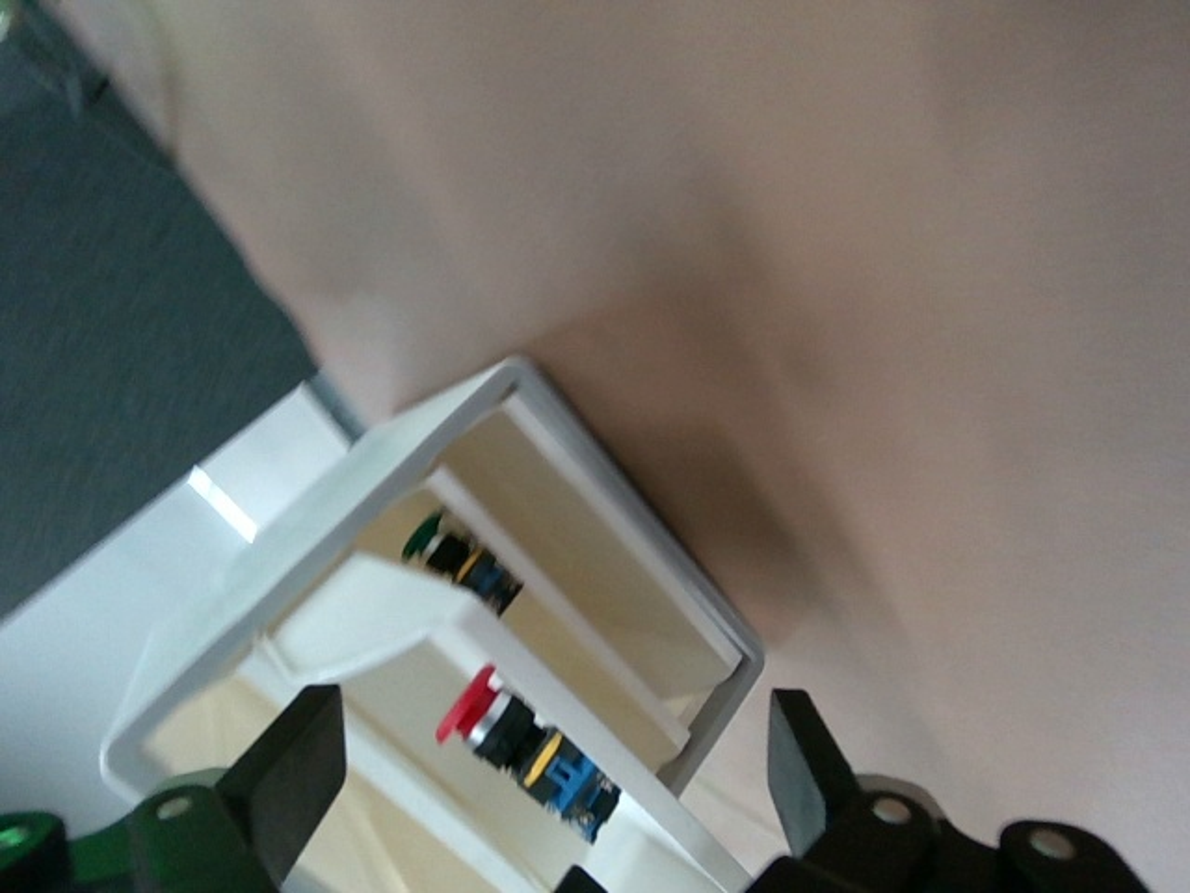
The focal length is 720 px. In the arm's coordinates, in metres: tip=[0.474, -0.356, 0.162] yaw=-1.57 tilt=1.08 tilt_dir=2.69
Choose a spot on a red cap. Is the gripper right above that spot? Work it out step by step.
Red cap: pixel (476, 696)
Where the gripper would land: (889, 305)
Offset right in the picture ≈ -0.056 m
Offset up in the picture ≈ -0.124 m
Picture right, in the arm's axes = (cos(yaw), sin(yaw)) = (cos(-1.57), sin(-1.57)) = (0.001, -1.000)
Picture up, in the arm's axes = (-sin(yaw), cos(yaw)) = (1.000, 0.001)
Move = offset right × picture right + offset up × picture up = -0.056 × (0.001, -1.000) + (-0.124) × (1.000, 0.001) = (-0.124, 0.056) m
New position = tip + move = (0.474, -0.356) + (-0.124, 0.056) = (0.350, -0.300) m
Distance to move = √((-0.124)² + 0.056²) = 0.136 m
Lined up (within 0.02 m)? 0.136 ≥ 0.02, so no
